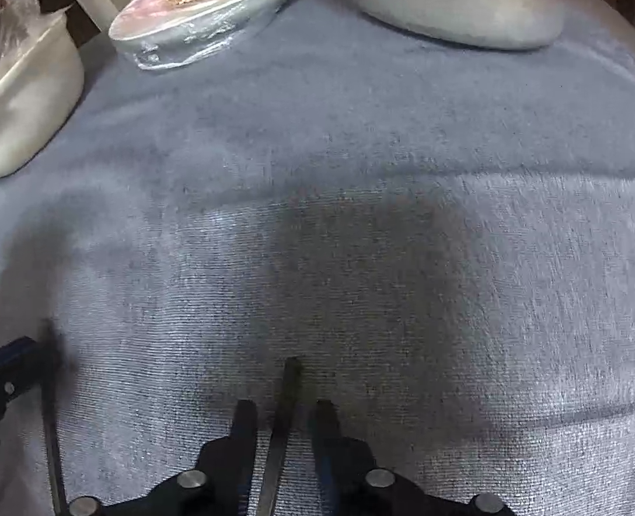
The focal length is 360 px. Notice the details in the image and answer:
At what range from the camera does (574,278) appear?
126 mm

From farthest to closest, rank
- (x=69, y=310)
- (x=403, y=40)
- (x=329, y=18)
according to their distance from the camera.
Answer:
(x=329, y=18)
(x=403, y=40)
(x=69, y=310)

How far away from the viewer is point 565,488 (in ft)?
0.300

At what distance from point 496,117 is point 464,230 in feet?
0.258

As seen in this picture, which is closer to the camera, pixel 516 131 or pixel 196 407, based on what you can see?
pixel 196 407

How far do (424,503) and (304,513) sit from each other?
0.204 feet

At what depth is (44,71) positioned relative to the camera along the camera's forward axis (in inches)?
7.88

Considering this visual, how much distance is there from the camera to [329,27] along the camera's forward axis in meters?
0.223

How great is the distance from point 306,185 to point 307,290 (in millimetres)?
51

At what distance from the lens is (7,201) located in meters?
0.221

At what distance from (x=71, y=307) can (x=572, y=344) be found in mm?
240

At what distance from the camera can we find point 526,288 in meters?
0.128

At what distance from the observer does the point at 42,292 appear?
0.168 metres

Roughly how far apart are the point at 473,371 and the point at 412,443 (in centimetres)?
3.4

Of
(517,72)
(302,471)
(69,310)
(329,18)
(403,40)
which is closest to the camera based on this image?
(302,471)

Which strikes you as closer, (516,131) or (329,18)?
(516,131)

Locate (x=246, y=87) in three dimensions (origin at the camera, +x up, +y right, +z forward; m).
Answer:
(0.109, -0.041, 0.204)

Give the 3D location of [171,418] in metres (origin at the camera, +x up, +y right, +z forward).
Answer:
(-0.064, -0.059, 0.127)

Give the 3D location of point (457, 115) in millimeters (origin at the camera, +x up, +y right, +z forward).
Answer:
(77, 75, 170)

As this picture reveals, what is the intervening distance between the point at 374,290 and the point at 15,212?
275 millimetres

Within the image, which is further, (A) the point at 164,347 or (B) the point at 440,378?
(A) the point at 164,347

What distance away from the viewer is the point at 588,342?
0.374ft

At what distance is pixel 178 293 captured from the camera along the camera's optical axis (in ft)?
0.492
